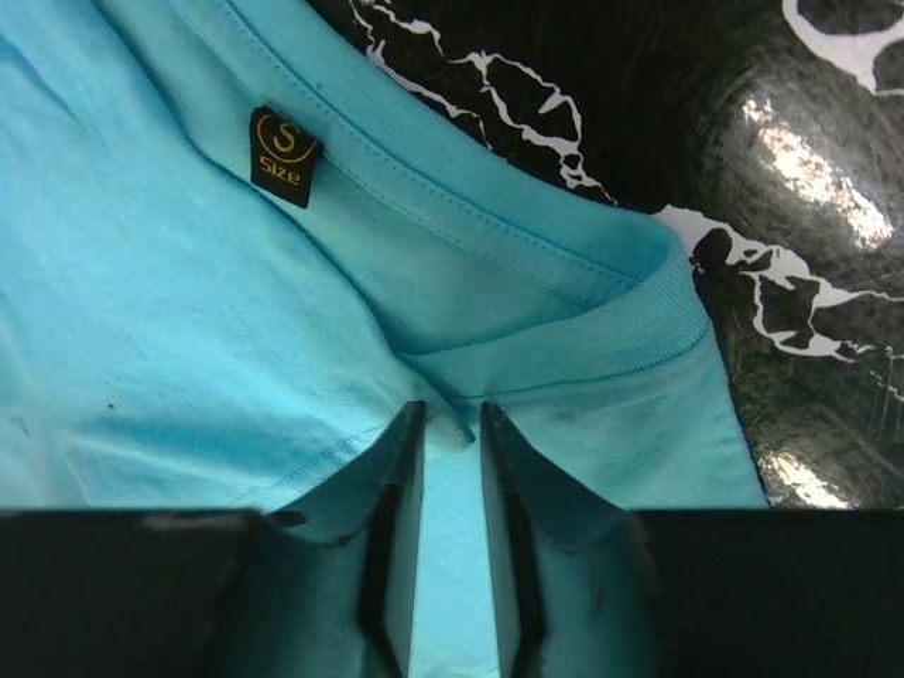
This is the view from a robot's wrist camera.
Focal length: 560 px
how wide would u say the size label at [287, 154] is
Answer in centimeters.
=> Roughly 1.6 centimetres.
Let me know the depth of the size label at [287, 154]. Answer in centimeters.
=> Roughly 11.5 centimetres.
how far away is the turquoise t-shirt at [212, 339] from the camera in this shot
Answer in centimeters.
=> Roughly 16.3 centimetres.
